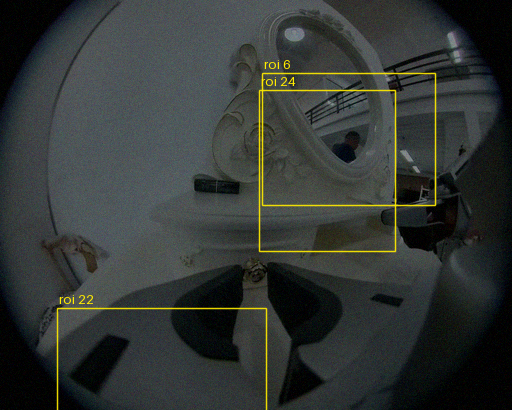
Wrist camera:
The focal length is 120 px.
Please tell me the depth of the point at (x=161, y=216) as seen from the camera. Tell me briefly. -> It's 3.3 in away.
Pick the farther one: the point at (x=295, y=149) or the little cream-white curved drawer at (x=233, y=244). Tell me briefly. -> The farther one is the point at (x=295, y=149).
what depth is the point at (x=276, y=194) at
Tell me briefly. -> It's 9.5 in away.
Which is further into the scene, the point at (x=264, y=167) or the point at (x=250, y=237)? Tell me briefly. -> The point at (x=264, y=167) is the farther one.
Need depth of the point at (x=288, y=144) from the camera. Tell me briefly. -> Around 8.8 in.
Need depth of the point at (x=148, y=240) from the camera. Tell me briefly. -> Depth: 7.2 in.
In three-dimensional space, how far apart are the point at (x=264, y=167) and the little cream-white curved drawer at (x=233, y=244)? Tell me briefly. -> About 6.2 in apart.
